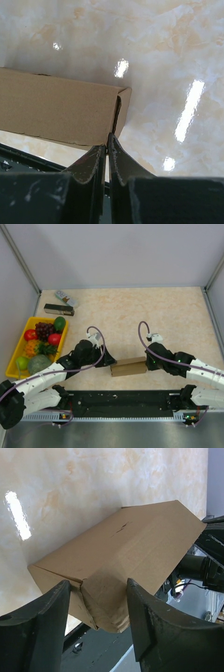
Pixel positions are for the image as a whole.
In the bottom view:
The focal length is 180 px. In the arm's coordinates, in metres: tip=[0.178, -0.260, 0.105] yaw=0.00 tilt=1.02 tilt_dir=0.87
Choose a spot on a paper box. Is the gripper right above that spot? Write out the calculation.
Paper box: at (131, 541)
Where the gripper would land: (97, 583)
Offset right in the image ≈ 0.044 m
Offset up in the image ≈ 0.033 m
Image right, in the arm's axes = (cos(yaw), sin(yaw)) = (cos(0.00), sin(0.00)) = (1.000, 0.000)
Image up, in the arm's axes = (-sin(yaw), cos(yaw)) = (0.000, 1.000)
Move = offset right * image right + offset up * image up = 0.044 * (1.000, 0.000) + 0.033 * (0.000, 1.000) = (0.044, 0.033) m
Goal = tip + move = (0.178, -0.260) + (0.044, 0.033) = (0.222, -0.227) m
Distance to move = sqrt(0.044^2 + 0.033^2) = 0.055 m
Lined up (within 0.02 m)? 0.055 >= 0.02, so no
